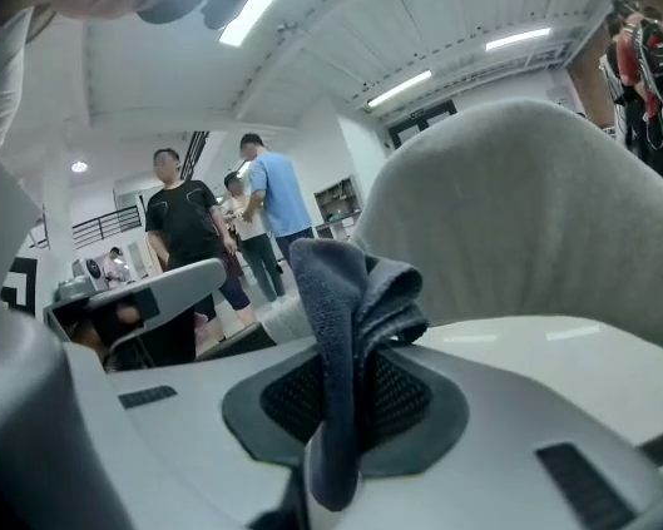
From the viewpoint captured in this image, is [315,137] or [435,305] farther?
[315,137]

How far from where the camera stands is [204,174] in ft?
11.37

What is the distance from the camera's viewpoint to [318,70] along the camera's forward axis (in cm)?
190.6

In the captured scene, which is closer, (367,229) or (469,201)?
(469,201)

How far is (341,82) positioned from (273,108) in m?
1.22

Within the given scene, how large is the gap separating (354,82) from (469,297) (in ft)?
12.44

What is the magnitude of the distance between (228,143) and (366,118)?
2.89 m

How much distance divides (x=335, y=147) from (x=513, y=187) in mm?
3292

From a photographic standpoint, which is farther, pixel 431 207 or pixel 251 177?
pixel 251 177

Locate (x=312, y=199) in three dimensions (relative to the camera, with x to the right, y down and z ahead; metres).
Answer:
(-0.380, -1.268, 3.554)

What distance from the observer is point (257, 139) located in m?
1.32

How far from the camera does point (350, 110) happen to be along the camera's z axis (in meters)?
2.92

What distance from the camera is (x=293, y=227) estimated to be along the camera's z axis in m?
1.46

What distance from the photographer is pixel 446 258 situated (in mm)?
218

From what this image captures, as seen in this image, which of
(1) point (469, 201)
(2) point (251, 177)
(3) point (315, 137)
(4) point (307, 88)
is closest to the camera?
(1) point (469, 201)

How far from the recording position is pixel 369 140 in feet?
10.70

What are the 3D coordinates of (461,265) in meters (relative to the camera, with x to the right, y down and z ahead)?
(0.164, 0.003, 0.208)

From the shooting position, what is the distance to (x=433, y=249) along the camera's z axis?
226 millimetres

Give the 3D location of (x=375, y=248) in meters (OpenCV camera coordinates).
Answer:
(0.060, -0.022, 0.255)

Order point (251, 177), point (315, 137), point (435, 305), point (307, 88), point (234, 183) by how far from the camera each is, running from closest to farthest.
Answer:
point (435, 305) → point (251, 177) → point (234, 183) → point (307, 88) → point (315, 137)

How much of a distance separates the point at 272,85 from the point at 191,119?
4.035 feet

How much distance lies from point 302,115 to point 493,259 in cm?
396.0

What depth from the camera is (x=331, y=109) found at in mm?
2569
